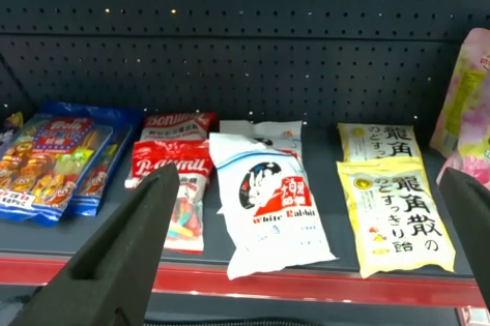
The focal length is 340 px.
I'd like to know the width of the snack bags.
approximately 11.4 cm
